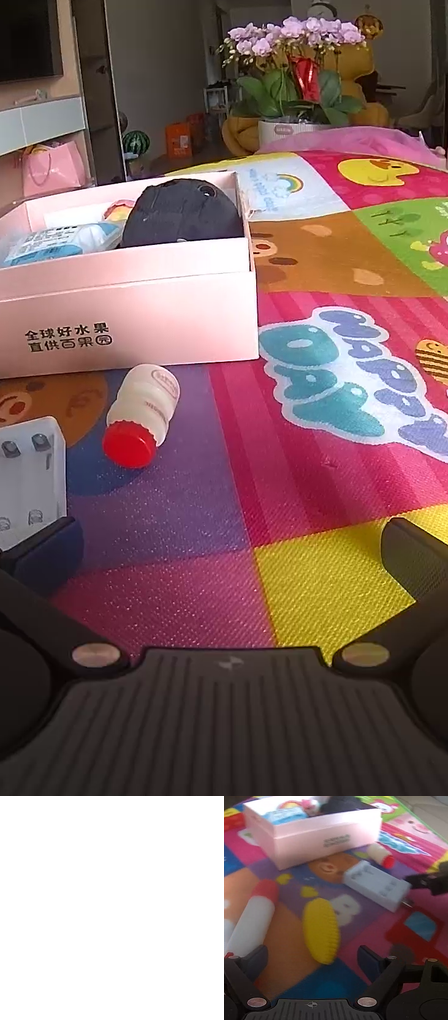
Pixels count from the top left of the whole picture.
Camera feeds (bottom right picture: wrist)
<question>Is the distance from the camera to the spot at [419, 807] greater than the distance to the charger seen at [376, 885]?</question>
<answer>Yes.</answer>
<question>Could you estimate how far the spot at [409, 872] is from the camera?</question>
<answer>27.7 cm.</answer>
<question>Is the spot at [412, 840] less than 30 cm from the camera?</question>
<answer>No.</answer>
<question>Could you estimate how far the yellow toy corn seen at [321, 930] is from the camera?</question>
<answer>15.6 cm.</answer>
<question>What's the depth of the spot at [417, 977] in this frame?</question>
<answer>9.1 cm.</answer>
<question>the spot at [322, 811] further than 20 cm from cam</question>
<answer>Yes.</answer>
